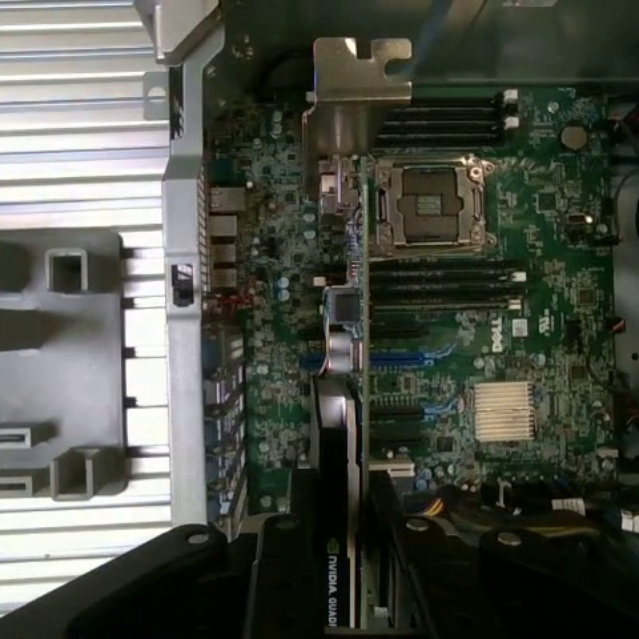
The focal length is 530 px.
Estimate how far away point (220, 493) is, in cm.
28.6
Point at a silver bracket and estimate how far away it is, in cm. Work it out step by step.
Location: (353, 96)
Edges: (356, 153), (359, 58)
Size in the image = sqrt((359 - 356)^2 + (153 - 58)^2) = 95 px
Physical size ≈ 2.5 cm
Distance from the camera = focal length * physical size / size in the image = 530 * 2.5 / 95 = 13.9 cm
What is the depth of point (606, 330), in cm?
40.2
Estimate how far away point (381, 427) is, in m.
0.397
